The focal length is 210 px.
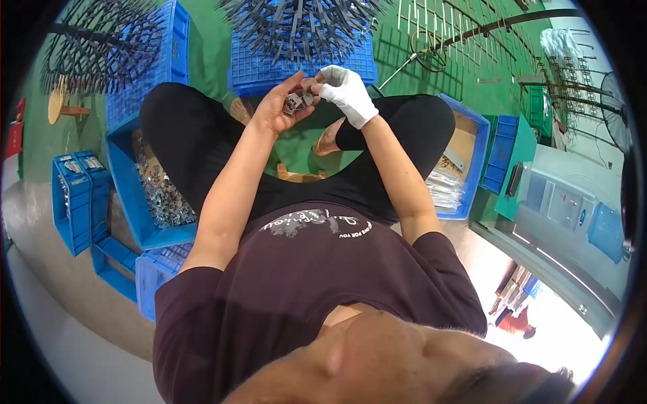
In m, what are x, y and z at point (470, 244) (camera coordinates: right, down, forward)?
(1.110, 0.339, 1.218)

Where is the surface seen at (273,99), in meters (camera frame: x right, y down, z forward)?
(-0.079, -0.169, 0.319)

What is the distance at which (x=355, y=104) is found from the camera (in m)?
0.315

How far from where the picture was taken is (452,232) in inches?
45.67

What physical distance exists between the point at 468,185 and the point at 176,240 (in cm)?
108.2

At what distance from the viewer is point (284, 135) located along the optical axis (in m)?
0.767

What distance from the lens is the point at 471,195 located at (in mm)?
659

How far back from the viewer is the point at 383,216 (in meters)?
0.449

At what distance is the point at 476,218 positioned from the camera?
3.783ft

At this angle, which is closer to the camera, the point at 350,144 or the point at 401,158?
the point at 401,158

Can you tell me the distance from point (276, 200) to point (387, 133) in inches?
9.71

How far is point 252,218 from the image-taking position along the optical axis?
15.00 inches

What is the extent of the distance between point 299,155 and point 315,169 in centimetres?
8.4

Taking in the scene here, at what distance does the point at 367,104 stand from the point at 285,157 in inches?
19.53

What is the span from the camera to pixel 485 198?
3.451ft

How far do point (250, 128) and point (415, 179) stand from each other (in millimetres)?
309

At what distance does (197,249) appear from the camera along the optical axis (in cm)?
26.2

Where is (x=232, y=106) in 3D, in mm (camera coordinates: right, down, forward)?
(-313, -330, 643)

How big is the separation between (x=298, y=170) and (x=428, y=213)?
0.545 meters
